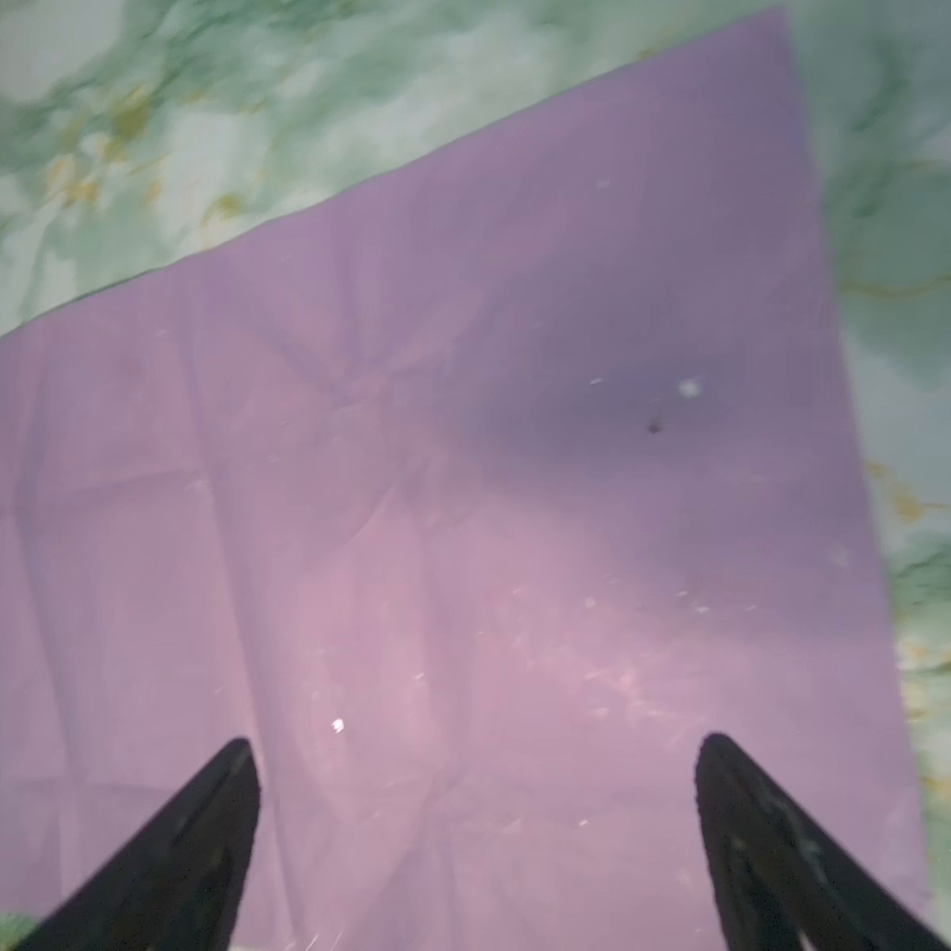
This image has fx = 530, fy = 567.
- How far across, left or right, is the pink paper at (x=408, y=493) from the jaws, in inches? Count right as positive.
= -0.8
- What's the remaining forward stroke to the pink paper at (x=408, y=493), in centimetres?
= 9.5
